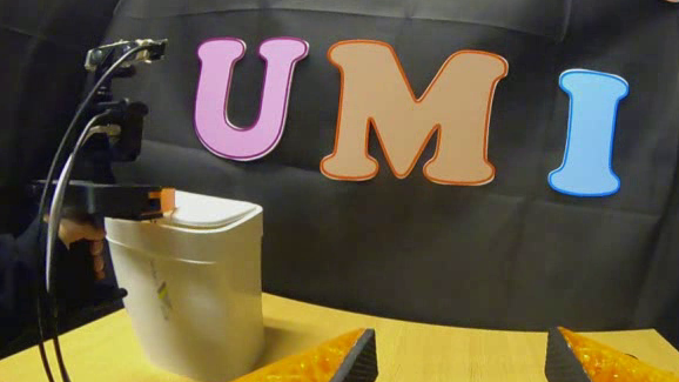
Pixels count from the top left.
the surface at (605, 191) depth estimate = 532 mm
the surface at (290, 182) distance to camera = 688 mm
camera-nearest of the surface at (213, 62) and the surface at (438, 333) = the surface at (438, 333)
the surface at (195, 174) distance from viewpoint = 754 mm
